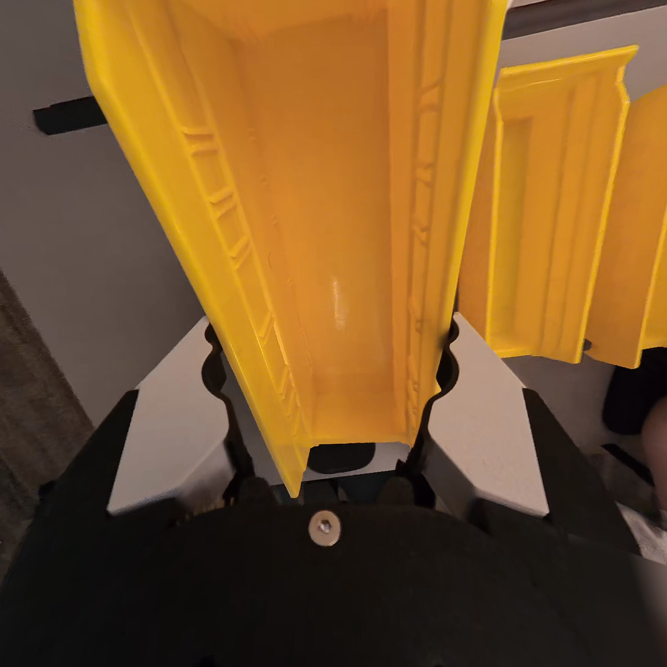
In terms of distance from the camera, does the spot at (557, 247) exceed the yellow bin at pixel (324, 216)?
Yep
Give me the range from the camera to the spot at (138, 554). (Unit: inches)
2.0in from the camera.
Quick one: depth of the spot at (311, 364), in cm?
26.8cm or so.
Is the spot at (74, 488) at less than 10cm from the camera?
Yep
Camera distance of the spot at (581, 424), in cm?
The depth is 47.0cm.
